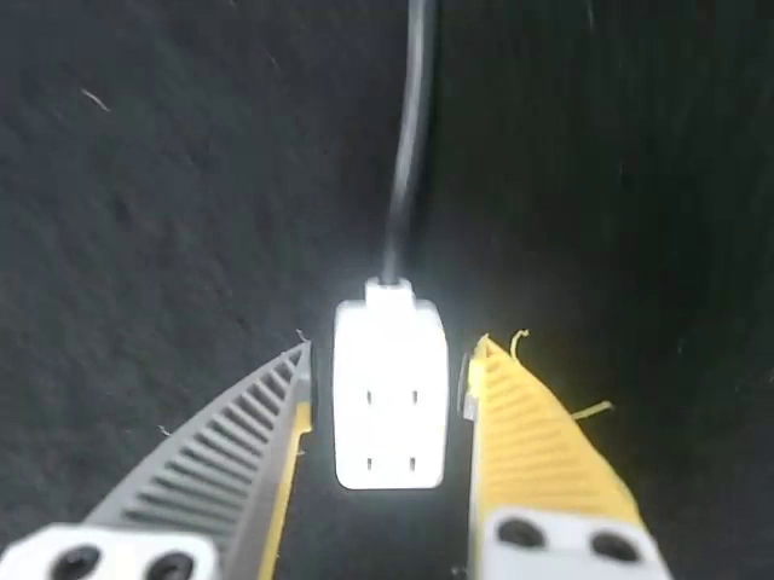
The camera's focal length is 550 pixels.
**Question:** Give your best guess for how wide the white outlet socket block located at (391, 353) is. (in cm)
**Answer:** Somewhere near 2.7 cm.

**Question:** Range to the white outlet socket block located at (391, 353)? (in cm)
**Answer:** Depth: 13.0 cm.

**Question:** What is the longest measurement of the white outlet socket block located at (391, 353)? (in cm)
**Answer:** I'd put the white outlet socket block located at (391, 353) at 5.1 cm.

